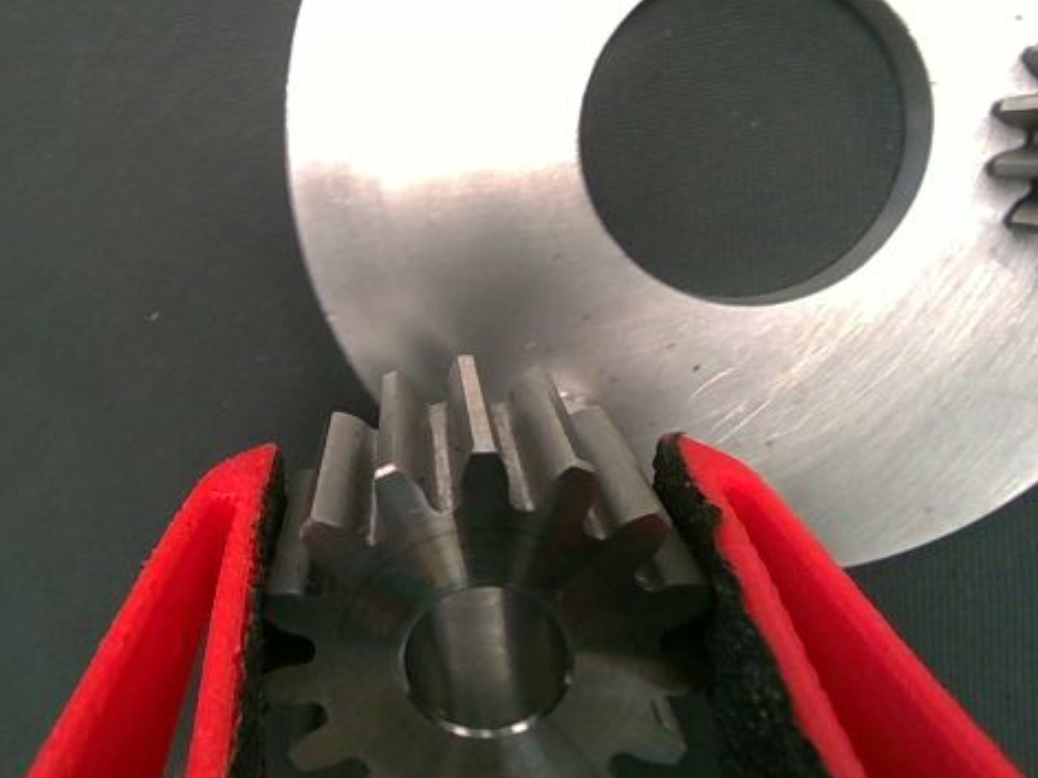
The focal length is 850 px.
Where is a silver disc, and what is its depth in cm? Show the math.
Pixel: (433, 236)
Edge pixels: (287, 146), (1012, 146)
Size in the image = 1012 − 287 = 725 px
True size ≈ 10.5 cm
Distance from the camera = focal length × true size ÷ size in the image = 850 × 10.5 ÷ 725 = 12.3 cm
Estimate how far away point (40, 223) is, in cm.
13.6
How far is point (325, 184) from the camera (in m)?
0.13
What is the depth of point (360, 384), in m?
0.13
